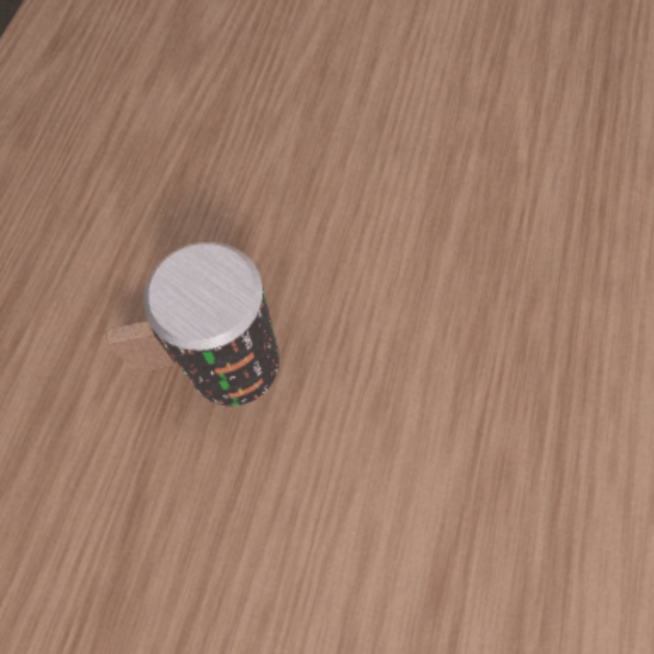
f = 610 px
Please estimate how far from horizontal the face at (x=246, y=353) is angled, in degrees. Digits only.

90

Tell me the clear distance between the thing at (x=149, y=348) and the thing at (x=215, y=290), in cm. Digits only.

1.0

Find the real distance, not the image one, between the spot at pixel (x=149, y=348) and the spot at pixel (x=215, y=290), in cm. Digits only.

10.1

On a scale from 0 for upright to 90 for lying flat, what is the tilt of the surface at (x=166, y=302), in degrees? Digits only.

90

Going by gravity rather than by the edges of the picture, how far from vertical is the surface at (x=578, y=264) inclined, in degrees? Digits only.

90

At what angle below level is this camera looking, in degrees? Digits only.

67

